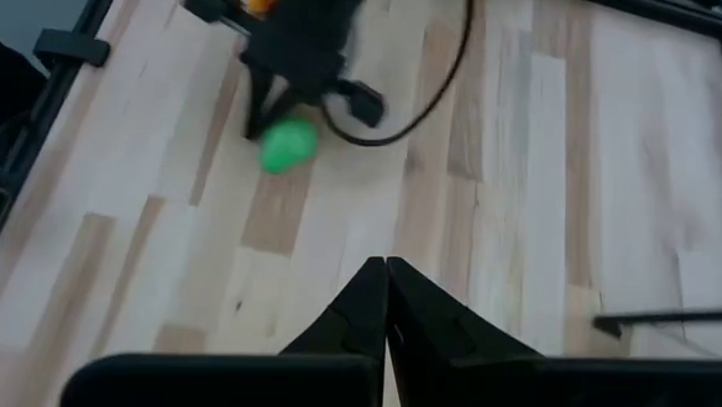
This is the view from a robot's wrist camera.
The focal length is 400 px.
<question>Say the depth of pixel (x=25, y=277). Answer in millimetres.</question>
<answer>303 mm</answer>
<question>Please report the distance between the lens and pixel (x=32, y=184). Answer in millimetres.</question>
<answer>325 mm</answer>
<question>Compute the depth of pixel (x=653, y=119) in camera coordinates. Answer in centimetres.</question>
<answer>48.6 cm</answer>
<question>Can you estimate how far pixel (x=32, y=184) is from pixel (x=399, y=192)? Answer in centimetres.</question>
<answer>31.9 cm</answer>
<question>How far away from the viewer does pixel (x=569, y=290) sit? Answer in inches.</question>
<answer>15.6 in</answer>
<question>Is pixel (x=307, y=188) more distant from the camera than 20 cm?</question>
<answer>yes</answer>
